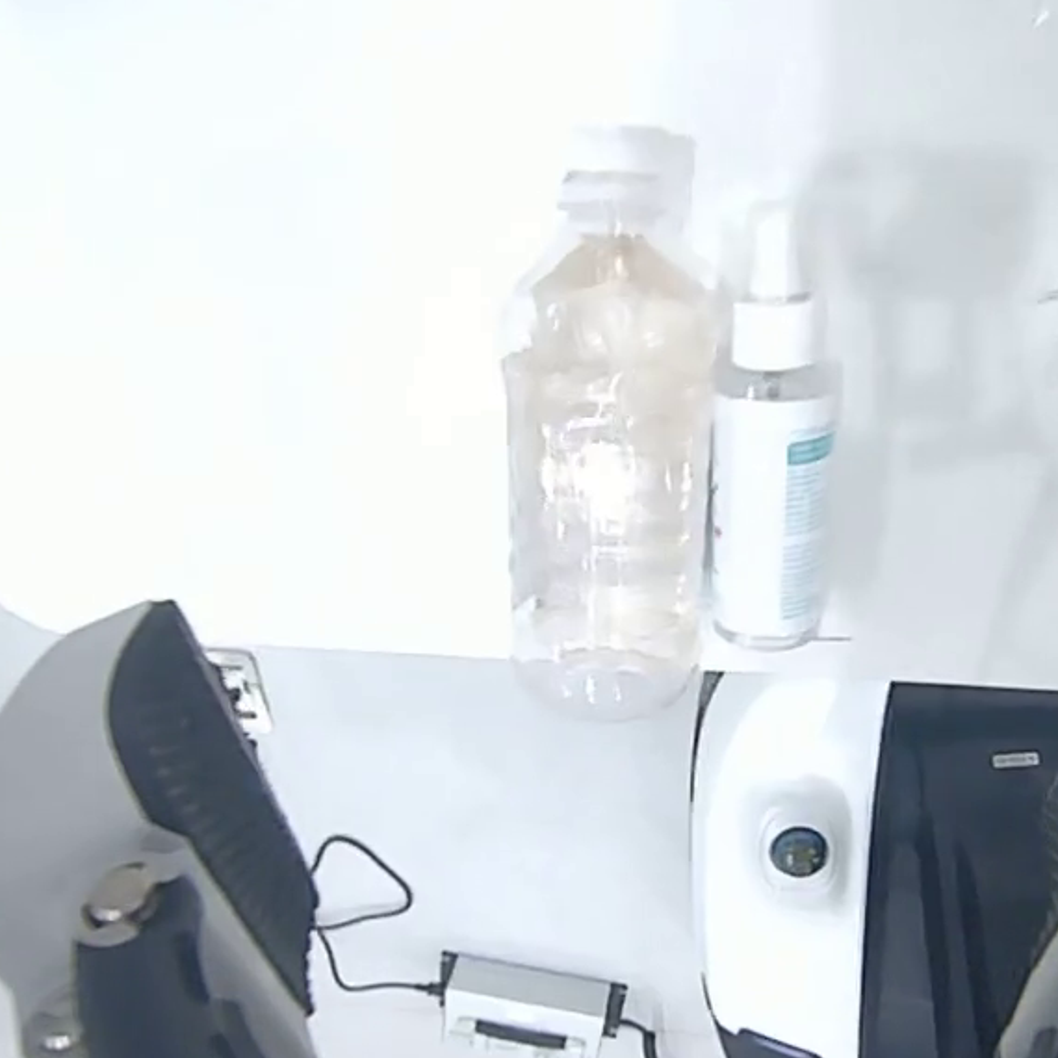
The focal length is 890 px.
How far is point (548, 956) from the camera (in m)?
1.338
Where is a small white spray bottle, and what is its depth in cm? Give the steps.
Pixel: (774, 396)
Edges: (762, 649), (786, 206)
Apparent size = √((786 − 762)² + (649 − 206)²) = 444 px
Real size ≈ 14.0 cm
Depth = focal length × real size / apparent size = 890 × 14.0 / 444 = 28.1 cm
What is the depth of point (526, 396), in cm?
26.5
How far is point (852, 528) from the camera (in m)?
0.327
